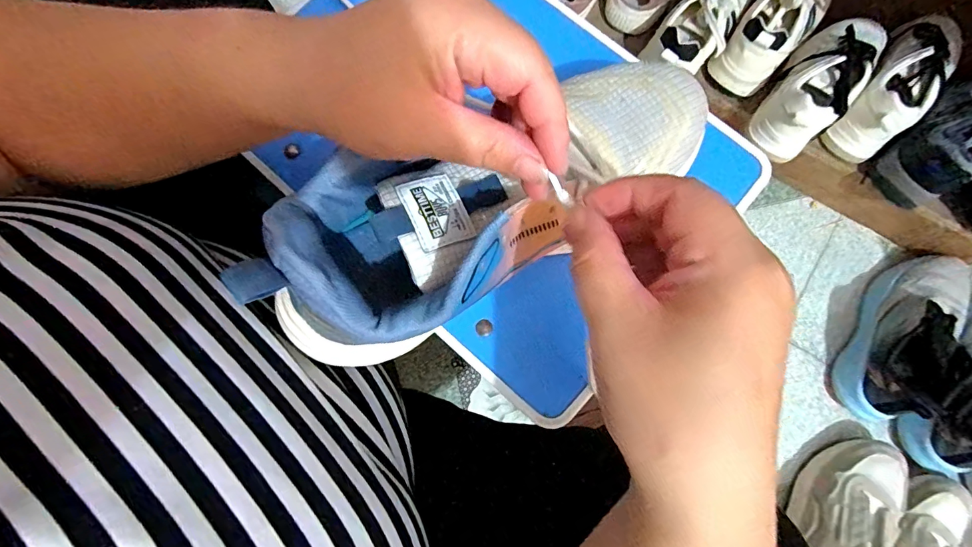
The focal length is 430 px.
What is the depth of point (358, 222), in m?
0.189
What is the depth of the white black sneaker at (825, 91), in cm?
61.3
